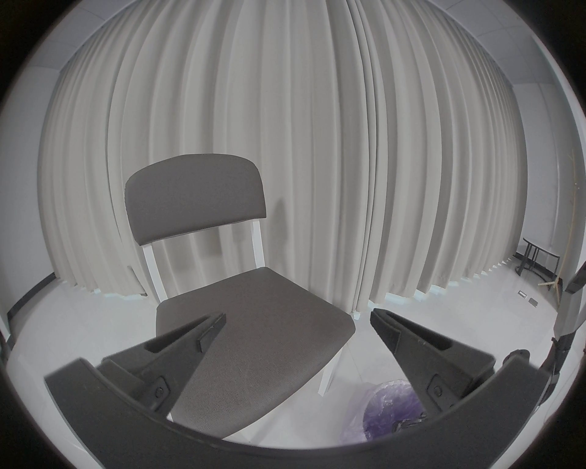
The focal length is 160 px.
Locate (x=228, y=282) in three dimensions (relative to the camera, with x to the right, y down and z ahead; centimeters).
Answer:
(-19.3, 13.8, 43.7)

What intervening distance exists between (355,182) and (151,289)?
4.049ft

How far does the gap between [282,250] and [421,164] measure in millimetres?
875

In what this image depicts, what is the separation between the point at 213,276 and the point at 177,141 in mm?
690

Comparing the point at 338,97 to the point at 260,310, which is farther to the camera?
the point at 338,97

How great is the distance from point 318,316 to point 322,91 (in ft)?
2.71

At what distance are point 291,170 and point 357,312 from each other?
864mm

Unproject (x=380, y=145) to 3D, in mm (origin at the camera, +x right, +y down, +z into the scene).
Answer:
(376, -391, 574)

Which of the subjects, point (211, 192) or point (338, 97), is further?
point (338, 97)

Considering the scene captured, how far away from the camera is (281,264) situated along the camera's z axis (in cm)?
76.1

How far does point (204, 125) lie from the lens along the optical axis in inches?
21.25

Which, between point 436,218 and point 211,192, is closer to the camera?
point 211,192

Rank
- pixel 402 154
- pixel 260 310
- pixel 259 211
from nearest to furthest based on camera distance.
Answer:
1. pixel 260 310
2. pixel 259 211
3. pixel 402 154

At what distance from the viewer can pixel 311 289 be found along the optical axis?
877 millimetres

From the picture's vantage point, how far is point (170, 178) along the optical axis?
0.31m

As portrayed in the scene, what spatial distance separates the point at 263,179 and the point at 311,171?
0.22m

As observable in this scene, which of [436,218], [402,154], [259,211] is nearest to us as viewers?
[259,211]

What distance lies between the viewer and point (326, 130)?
1.893 feet

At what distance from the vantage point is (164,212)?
1.030 feet

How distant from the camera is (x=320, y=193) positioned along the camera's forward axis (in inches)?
27.15

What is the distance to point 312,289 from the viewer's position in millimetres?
861

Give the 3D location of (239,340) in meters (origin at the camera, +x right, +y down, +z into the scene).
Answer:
(-0.099, 0.193, 0.250)

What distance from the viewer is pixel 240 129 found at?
54.9 centimetres
